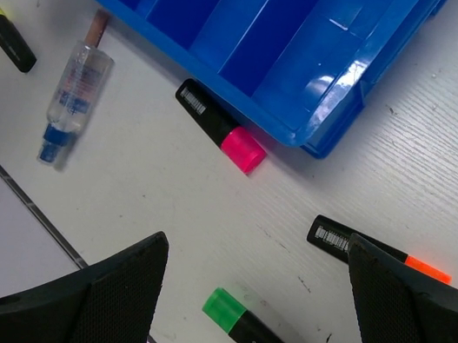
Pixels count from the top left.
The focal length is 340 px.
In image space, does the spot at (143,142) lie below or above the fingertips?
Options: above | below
above
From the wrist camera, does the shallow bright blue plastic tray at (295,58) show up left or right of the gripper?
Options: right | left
right
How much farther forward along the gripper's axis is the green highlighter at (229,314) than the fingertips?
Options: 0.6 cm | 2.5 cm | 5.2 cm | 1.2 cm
2.5 cm
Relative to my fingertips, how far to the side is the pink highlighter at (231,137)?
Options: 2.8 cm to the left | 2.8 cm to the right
2.8 cm to the left
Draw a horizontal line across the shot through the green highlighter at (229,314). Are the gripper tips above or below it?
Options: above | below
above
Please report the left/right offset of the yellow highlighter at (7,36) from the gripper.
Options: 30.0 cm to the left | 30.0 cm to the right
30.0 cm to the left
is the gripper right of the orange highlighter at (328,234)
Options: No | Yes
No
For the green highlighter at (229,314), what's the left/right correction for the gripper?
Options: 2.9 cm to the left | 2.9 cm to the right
2.9 cm to the left
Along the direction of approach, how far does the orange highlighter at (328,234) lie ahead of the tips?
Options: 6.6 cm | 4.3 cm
6.6 cm
